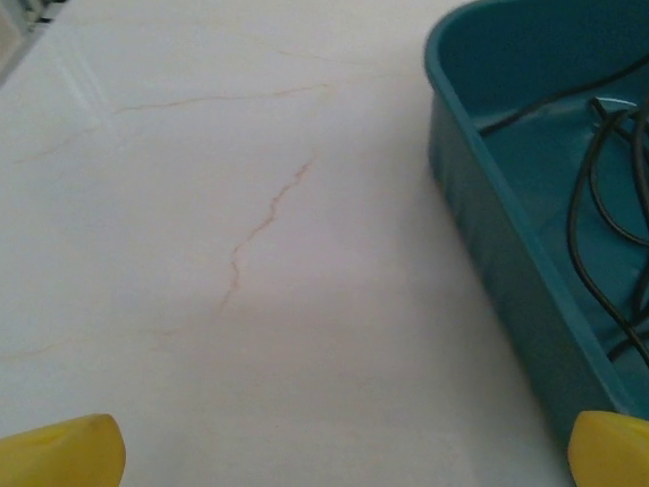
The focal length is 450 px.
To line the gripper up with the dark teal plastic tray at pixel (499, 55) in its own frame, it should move 0.077 m to the right and 0.073 m up.
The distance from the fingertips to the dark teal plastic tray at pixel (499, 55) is 0.204 m.
